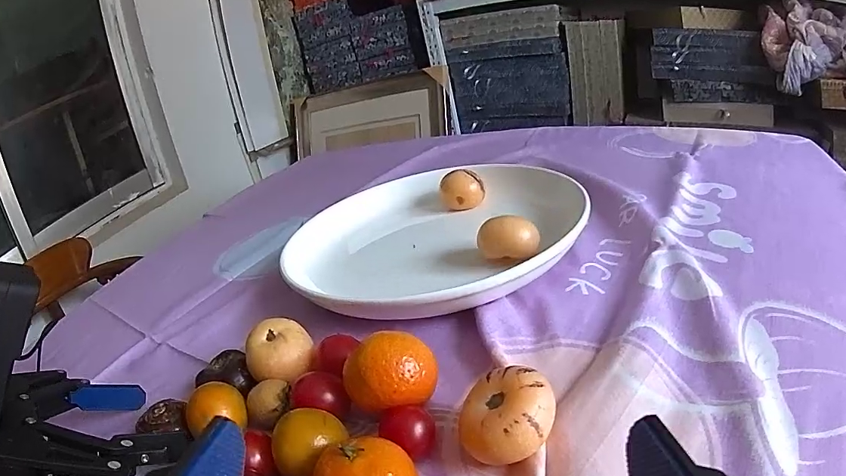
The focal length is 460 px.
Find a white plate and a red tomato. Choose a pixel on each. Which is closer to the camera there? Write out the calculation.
White plate: pixel (386, 255), depth ≈ 40.2 cm
Red tomato: pixel (402, 425), depth ≈ 20.8 cm
Compare the depths: 20.8 < 40.2
Answer: red tomato
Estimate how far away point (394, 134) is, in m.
1.521
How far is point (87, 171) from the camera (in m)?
1.183
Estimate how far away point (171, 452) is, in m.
0.227
